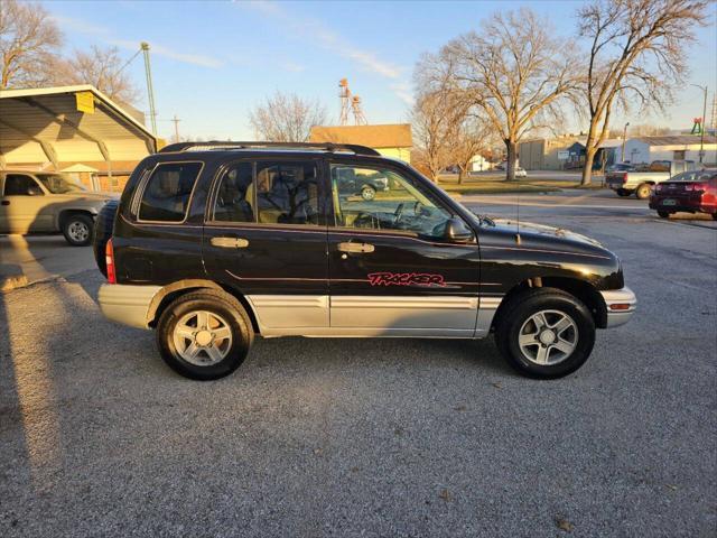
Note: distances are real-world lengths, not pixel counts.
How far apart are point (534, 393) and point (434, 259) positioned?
130cm

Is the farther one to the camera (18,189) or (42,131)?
(42,131)

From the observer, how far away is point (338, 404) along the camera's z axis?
3.43m

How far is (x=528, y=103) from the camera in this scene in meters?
41.2

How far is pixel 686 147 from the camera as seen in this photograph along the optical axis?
64.5 m

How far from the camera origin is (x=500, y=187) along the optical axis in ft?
120

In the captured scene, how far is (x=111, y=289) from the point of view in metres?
3.80

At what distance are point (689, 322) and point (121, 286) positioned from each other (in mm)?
5835

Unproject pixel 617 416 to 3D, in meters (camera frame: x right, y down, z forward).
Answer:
(1.82, 1.03, 3.23)

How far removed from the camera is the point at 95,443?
9.69 feet

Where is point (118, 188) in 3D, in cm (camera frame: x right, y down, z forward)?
(-1338, -446, 2566)

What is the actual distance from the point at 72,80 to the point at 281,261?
44.2m

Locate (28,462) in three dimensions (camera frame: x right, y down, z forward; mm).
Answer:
(-1979, 1159, 2764)

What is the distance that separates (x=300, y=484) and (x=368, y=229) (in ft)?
6.38

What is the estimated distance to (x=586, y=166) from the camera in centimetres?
3553

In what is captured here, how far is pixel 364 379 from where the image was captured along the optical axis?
151 inches

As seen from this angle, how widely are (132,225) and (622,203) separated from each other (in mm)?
23144

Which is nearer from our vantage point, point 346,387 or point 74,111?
point 346,387

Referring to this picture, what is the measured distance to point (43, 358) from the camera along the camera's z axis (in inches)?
170

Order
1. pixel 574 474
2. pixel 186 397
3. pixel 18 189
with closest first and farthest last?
1. pixel 574 474
2. pixel 186 397
3. pixel 18 189

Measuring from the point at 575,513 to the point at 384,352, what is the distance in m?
2.25

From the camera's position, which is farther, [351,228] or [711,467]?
[351,228]

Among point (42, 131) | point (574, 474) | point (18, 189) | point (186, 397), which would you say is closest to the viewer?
point (574, 474)
